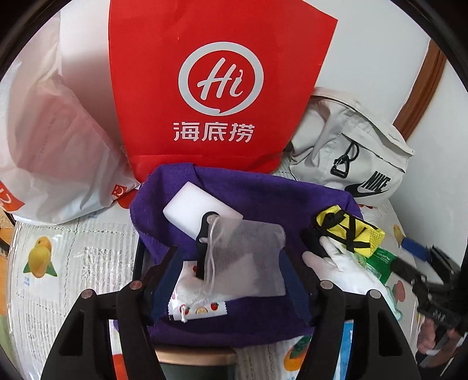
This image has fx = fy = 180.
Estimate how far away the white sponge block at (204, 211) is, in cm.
20.7
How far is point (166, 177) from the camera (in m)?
0.219
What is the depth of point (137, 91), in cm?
13.6
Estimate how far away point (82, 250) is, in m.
0.169
